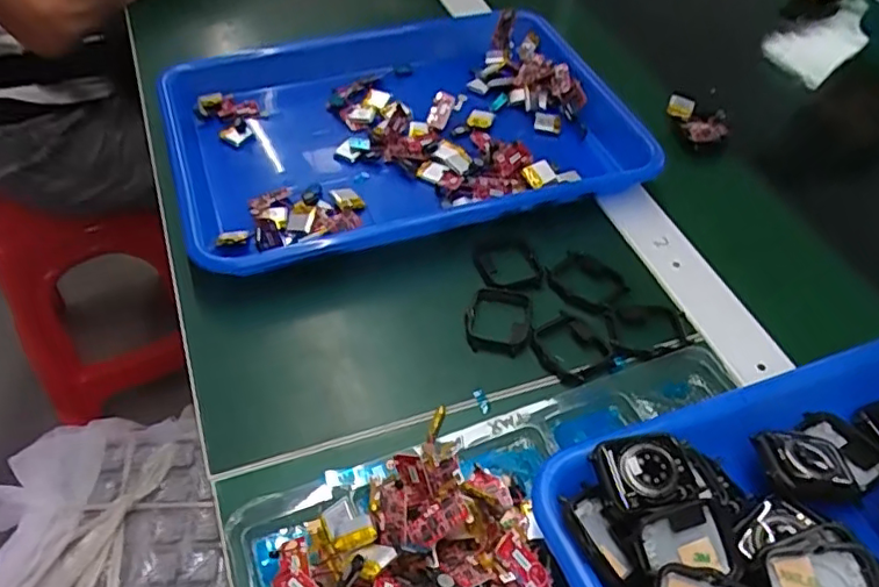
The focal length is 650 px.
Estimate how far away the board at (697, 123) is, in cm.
50.9
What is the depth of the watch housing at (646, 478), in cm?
28.7
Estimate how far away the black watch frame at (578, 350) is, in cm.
37.7
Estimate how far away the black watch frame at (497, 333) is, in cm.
38.9
